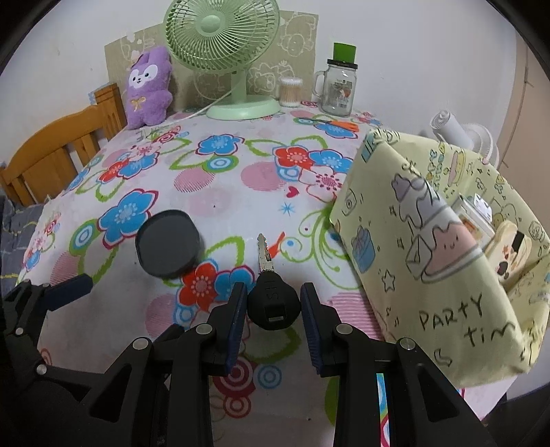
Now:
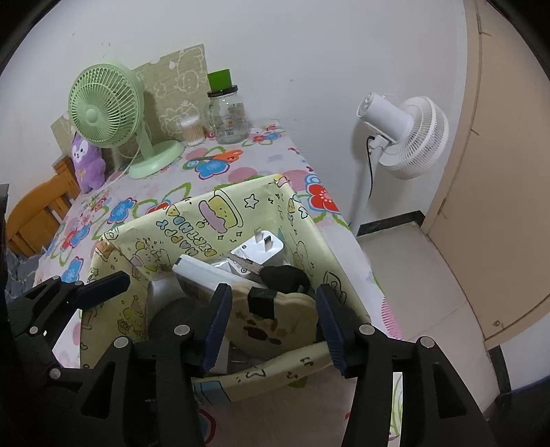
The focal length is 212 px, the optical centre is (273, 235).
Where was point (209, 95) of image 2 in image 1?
[329, 61]
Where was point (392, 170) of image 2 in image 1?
hidden
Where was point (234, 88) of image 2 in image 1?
[355, 65]
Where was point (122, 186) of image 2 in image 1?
[202, 124]
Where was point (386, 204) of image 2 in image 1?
hidden
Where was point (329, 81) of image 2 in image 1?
[411, 90]
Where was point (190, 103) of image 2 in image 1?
[288, 65]
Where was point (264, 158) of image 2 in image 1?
hidden
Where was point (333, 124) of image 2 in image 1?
[404, 129]
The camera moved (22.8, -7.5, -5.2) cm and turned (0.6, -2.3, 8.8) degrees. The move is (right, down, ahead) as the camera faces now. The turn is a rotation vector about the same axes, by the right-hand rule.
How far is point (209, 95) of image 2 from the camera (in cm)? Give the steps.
In image 1: (329, 61)
Lens distortion: too large to triangulate
Depth by eye ≈ 38.8 cm
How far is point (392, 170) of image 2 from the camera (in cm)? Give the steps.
In image 1: hidden, so can't triangulate
Depth by eye ≈ 52.9 cm
